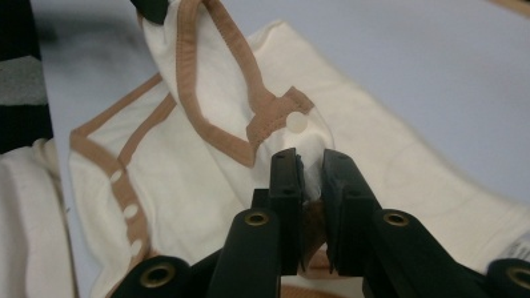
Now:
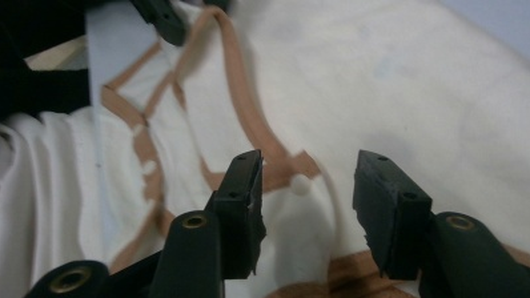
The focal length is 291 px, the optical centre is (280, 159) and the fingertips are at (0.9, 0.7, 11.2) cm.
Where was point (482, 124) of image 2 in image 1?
[397, 177]
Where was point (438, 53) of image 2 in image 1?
[366, 125]
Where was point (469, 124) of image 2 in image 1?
[389, 176]
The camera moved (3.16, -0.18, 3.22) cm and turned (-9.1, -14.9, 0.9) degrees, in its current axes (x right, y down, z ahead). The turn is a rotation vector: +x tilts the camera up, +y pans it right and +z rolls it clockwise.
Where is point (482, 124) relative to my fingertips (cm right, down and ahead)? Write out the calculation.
In image 1: (397, 177)
Lens distortion: small, but the point shifts too little to triangulate reliably
Estimated depth ≈ 13.7 cm
Right of the camera = (x − centre x) × depth ÷ focal length = (482 − 280) × 13.7 ÷ 291 = 9.5 cm
Down from the camera = (y − centre y) × depth ÷ focal length = (124 − 159) × 13.7 ÷ 291 = -1.6 cm
From the fingertips = (right, down, depth) − fingertips = (9.5, -1.6, 13.7) − (0.9, 0.7, 11.2) = (8.6, -2.3, 2.5) cm
Would closing now pinch that exact spot? no
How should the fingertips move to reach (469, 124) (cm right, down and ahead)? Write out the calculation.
In image 1: (389, 176)
Lens distortion: small
Corrected for the turn = (389, 176) rotated by (9.1, 14.9, -0.9) degrees = (488, 126)
Disparity in x = 488 − 469 = 19 px
Pixels from centre = 488 − 280 = 208 px
Depth = (focal length × move right − pixels from centre × move ahead) ÷ disparity = (291 × 3.16 − 208 × 3.22) ÷ 19 = (919.56 − 669.76) ÷ 19 = 249.8 ÷ 19 = 13.1 cm
Right of the camera = (x − centre x) × depth ÷ focal length = (469 − 280) × 13.1 ÷ 291 = 8.5 cm
Down from the camera = (y − centre y) × depth ÷ focal length = (124 − 159) × 13.1 ÷ 291 = -1.6 cm
From the fingertips = (right, down, depth) − fingertips = (8.5, -1.6, 13.1) − (0.9, 0.7, 11.2) = (7.6, -2.3, 1.9) cm
Would closing now pinch that exact spot? no
